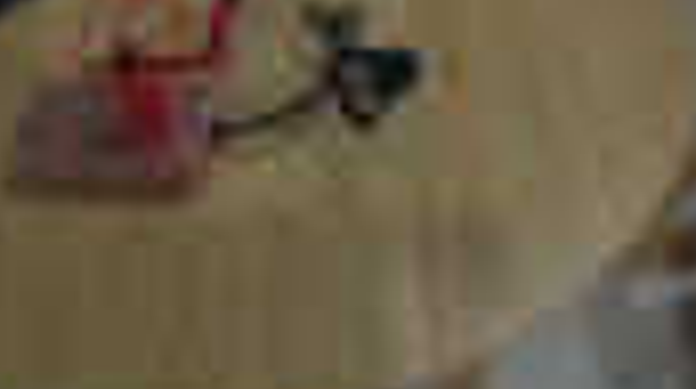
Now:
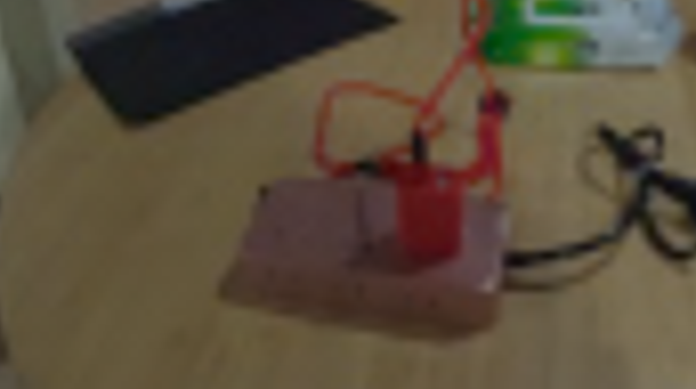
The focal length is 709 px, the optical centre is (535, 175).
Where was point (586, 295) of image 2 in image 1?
[280, 158]
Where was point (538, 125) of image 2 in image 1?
[266, 7]
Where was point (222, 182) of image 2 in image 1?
[5, 92]
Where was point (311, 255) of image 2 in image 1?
[60, 148]
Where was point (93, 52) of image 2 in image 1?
out of view
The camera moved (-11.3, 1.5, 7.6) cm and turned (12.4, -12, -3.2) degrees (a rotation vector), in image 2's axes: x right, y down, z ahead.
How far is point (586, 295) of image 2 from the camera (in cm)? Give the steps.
Match in image 1: (280, 158)
Lens distortion: too large to triangulate
Depth by eye ~ 43.2 cm
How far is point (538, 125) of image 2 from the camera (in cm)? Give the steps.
Match in image 1: (266, 7)
Lens distortion: too large to triangulate
Depth by eye ~ 59.1 cm
